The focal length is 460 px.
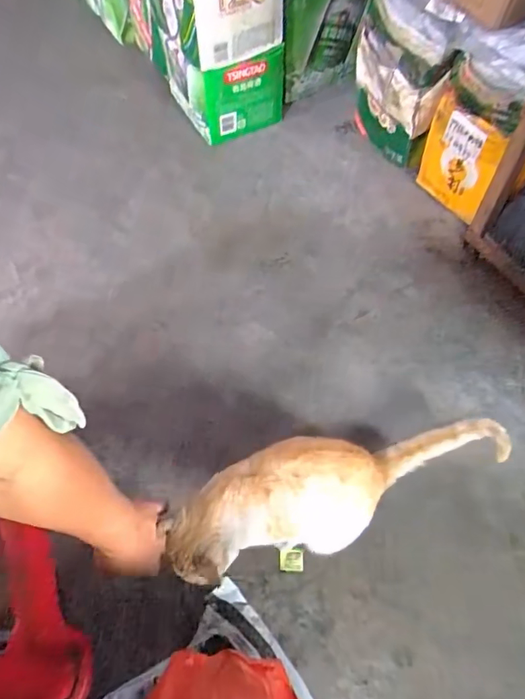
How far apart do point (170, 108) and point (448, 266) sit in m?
0.890

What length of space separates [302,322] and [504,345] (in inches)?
15.47

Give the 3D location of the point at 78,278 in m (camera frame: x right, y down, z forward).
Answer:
(-0.468, -0.180, 1.169)

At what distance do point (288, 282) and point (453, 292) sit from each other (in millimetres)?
348

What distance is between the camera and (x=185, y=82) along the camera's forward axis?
113.8 cm

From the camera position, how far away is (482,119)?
2.959 feet

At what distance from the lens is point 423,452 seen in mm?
748

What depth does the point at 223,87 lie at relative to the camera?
108.3cm

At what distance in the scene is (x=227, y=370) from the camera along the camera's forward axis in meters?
0.912

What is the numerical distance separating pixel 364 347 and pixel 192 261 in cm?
45.3

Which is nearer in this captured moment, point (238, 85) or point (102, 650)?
point (102, 650)

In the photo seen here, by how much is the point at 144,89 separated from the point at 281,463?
1310mm

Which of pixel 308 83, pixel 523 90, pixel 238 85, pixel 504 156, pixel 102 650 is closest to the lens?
pixel 102 650

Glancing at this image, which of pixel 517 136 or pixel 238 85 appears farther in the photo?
pixel 238 85

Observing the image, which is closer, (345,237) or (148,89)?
(345,237)

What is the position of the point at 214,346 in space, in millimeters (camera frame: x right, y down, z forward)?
(-97, -6, 935)

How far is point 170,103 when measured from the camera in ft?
4.261

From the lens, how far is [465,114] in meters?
0.922

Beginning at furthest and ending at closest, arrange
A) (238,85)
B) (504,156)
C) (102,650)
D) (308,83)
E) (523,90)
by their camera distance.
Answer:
(308,83) → (238,85) → (504,156) → (523,90) → (102,650)

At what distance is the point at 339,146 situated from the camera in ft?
4.063

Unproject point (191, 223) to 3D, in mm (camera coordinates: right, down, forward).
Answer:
(-173, -306, 1115)

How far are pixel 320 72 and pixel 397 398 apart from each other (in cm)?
95.3

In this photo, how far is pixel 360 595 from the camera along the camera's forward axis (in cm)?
71.0
